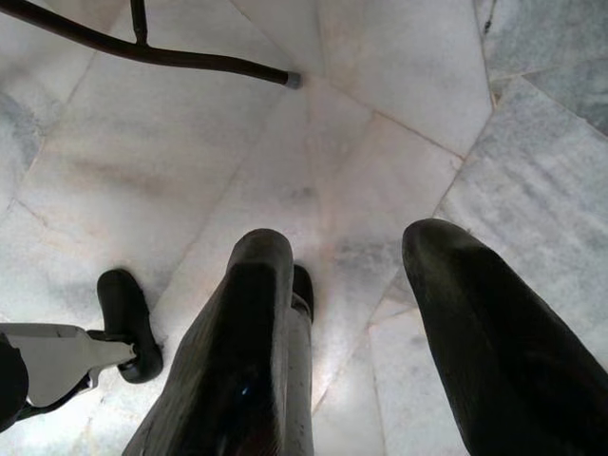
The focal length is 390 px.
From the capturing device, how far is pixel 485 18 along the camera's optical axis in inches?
24.63

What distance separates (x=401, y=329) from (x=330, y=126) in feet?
1.15

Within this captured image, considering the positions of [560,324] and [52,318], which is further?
[52,318]

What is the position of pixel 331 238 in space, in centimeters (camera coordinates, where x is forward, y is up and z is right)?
(63.0, -2.7, 4.4)

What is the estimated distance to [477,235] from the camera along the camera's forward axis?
0.62 m

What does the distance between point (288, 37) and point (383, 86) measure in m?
0.18

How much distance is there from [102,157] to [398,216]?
0.51 metres

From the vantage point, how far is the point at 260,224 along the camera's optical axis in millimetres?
637

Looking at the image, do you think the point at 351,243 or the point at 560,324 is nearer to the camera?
the point at 560,324

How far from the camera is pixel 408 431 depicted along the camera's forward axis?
62.0 cm

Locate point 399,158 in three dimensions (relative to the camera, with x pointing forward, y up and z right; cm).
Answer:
(62.7, 10.6, 15.6)

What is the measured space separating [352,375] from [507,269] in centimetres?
60.3

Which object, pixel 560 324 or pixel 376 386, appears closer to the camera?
pixel 560 324

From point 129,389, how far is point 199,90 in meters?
0.52

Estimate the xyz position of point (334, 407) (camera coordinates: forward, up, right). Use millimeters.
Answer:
(630, -306, 51)

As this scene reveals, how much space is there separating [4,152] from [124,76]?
0.26 m

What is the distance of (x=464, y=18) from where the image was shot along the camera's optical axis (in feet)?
2.06

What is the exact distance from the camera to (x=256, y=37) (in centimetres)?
64.2

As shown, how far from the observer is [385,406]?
2.044 ft

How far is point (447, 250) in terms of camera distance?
8.1cm

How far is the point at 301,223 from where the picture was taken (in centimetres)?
63.3
